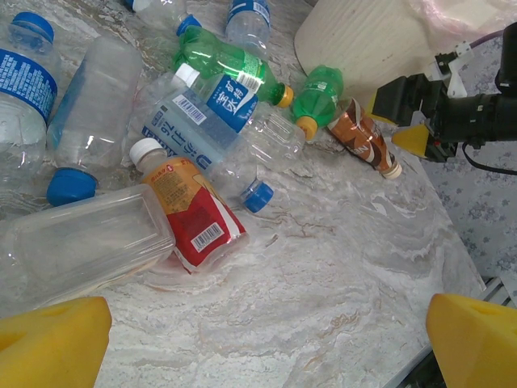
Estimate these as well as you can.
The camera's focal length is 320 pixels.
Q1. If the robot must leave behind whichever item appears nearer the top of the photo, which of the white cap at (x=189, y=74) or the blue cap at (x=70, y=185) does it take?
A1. The blue cap

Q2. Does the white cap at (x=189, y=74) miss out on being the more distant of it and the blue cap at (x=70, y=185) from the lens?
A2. No

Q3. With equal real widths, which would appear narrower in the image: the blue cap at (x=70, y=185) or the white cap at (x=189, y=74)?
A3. The white cap

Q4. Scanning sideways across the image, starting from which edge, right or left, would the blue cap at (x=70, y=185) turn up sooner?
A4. Left

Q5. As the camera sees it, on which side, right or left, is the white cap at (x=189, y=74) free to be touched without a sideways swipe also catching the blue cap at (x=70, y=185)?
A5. Right

